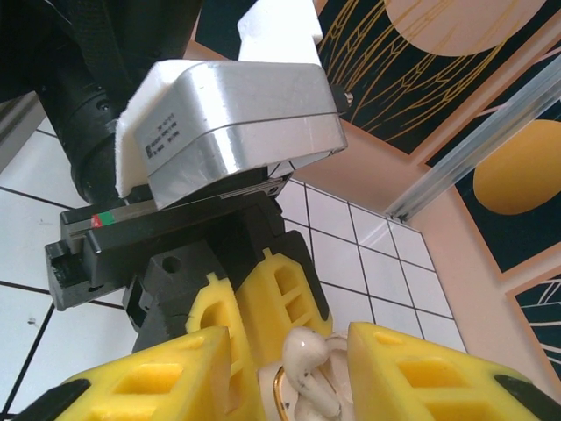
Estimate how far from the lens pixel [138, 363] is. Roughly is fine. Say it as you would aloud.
Seven centimetres.
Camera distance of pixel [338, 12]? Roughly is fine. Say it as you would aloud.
Fifty-one centimetres.
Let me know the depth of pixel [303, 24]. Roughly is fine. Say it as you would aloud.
Ten centimetres.
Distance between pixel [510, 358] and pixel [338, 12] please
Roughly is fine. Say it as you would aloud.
Fifty-eight centimetres.
